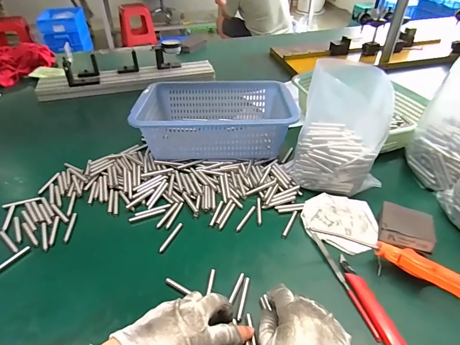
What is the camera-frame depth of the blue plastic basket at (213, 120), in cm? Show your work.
Edge pixels: (128, 119), (299, 117)
Real size parallel to the image plane ≈ 35.6 cm
Apparent size = sqrt((299 - 128)^2 + (119 - 117)^2) = 171 px
Focal length ≈ 320 px
Depth = focal length * real size / apparent size = 320 * 35.6 / 171 = 66.6 cm
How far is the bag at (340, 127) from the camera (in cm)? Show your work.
Edge pixels: (361, 63), (324, 192)
Real size parallel to the image plane ≈ 21.6 cm
Apparent size = sqrt((361 - 324)^2 + (192 - 63)^2) = 134 px
Depth = focal length * real size / apparent size = 320 * 21.6 / 134 = 51.6 cm
